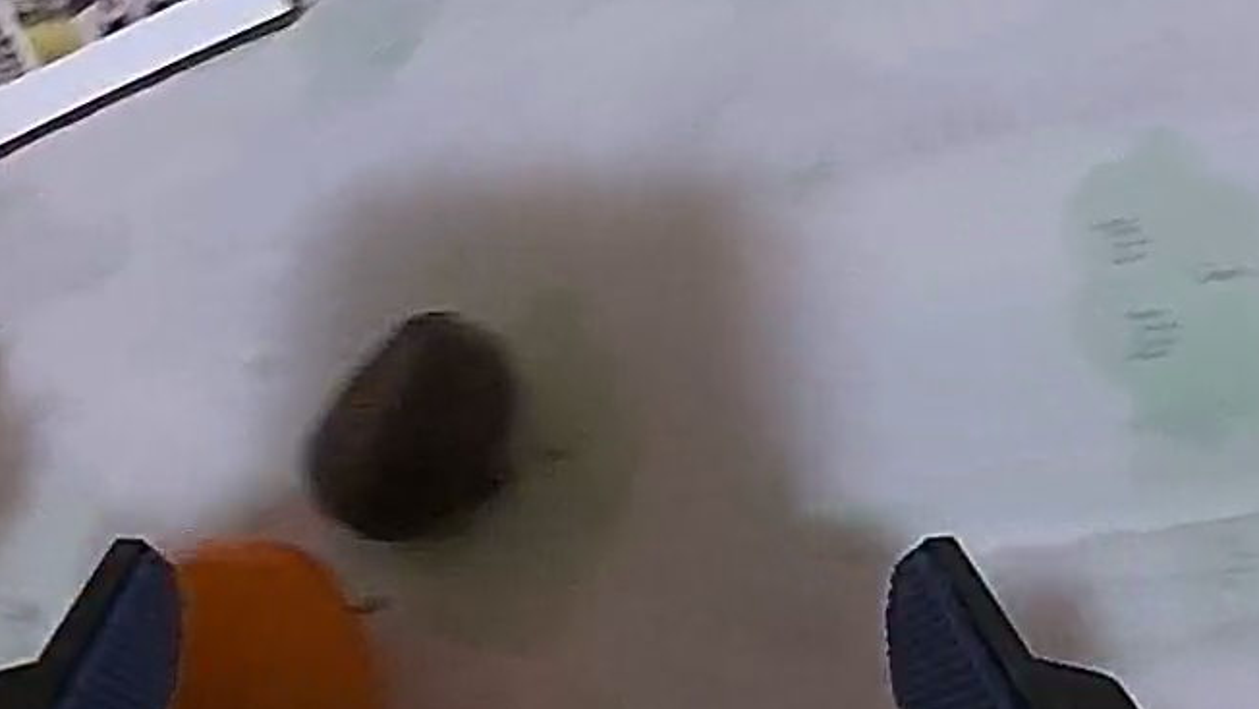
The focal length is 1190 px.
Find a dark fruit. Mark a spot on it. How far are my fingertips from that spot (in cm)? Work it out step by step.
Where the fingertips would meet: at (533, 582), depth: about 12.9 cm
Dark fruit: at (414, 449), depth: about 18.6 cm
Forward = object depth - fingertip depth = 18.6 - 12.9 = 5.7 cm
Right of the fingertips: about -1.8 cm
Down from the fingertips: about -0.6 cm
Straight-line distance = sqrt(forward^2 + right^2 + down^2) = sqrt(5.7^2 + (-1.8)^2 + (-0.6)^2) = 6.0 cm
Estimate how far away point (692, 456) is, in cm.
19.5
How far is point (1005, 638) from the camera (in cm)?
9.2
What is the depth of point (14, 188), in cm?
32.7
